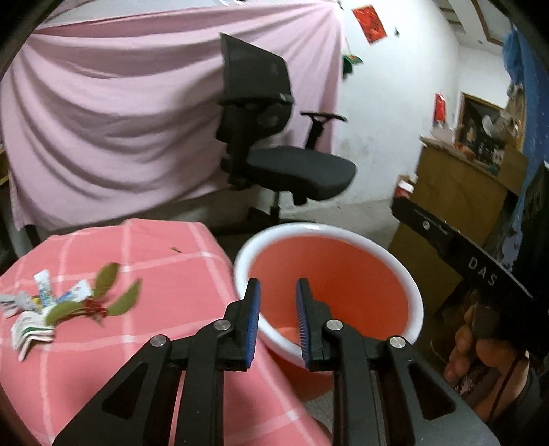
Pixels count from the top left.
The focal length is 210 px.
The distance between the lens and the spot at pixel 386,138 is 152cm.
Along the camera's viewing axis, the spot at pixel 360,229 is 139cm out.
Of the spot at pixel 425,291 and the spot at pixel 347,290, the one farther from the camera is the spot at pixel 425,291.
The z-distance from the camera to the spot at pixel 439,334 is 58cm.
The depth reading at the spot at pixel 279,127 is 91cm.
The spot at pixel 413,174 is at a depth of 213cm.
